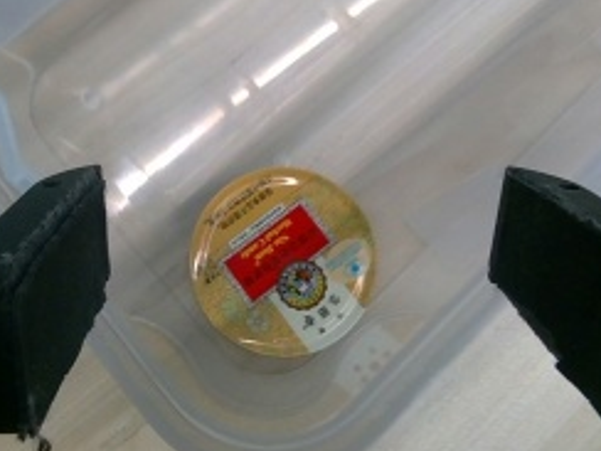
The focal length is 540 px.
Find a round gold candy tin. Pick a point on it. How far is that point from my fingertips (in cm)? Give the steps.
Where the fingertips would meet: pixel (299, 200), depth ≈ 11.4 cm
Round gold candy tin: pixel (282, 240), depth ≈ 19.9 cm
Forward = object depth - fingertip depth = 19.9 - 11.4 = 8.5 cm
Right of the fingertips ≈ 0.1 cm
Down from the fingertips ≈ 2.0 cm
Straight-line distance = √(forward² + right² + down²) = √(8.5² + 0.1² + 2.0²) = 8.7 cm
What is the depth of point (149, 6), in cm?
25.3
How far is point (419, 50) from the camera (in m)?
0.24
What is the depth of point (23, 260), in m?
0.07
